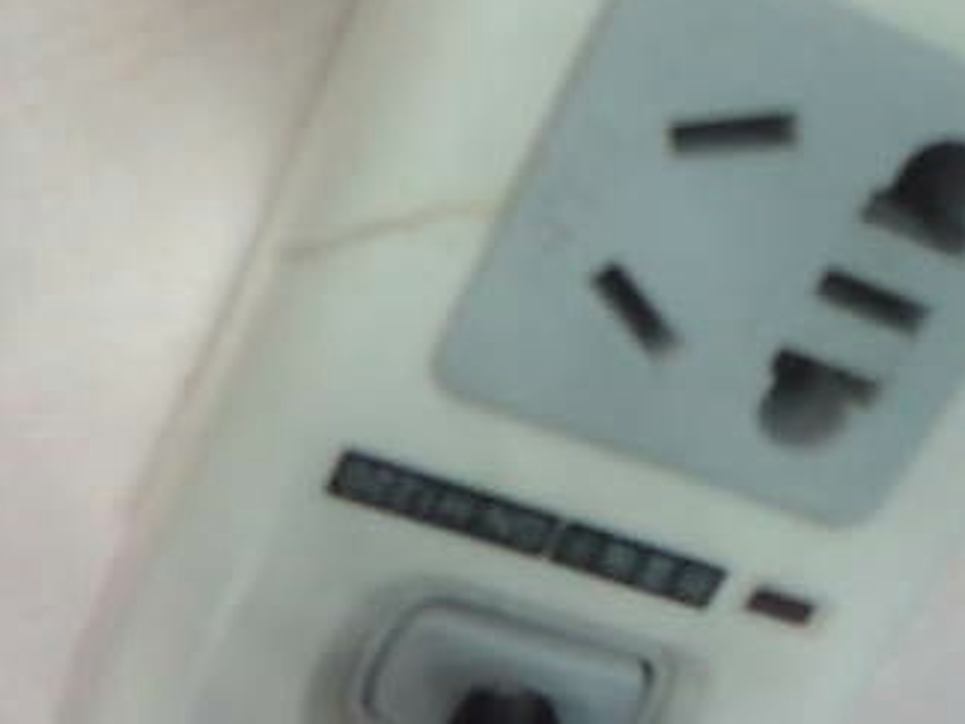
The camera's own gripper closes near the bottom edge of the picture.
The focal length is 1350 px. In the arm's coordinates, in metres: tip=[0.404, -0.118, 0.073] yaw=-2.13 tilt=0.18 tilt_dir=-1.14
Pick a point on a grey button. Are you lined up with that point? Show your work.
Grey button: at (451, 651)
Spot straight below the gripper: (506, 675)
Gap right in the image ~ -0.004 m
Gap up in the image ~ 0.002 m
Image right, in the arm's axes = (cos(yaw), sin(yaw)) = (cos(-2.13), sin(-2.13)) = (-0.531, -0.848)
Image up, in the arm's axes = (-sin(yaw), cos(yaw)) = (0.848, -0.531)
Move = gap right * image right + gap up * image up = -0.004 * (-0.531, -0.848) + 0.002 * (0.848, -0.531) = (0.004, 0.002) m
Target = tip + move = (0.404, -0.118) + (0.004, 0.002) = (0.408, -0.116) m
Distance to move = sqrt(0.004**2 + 0.002**2) = 0.004 m
Lined up (within 0.02 m)? 0.004 < 0.02, so yes
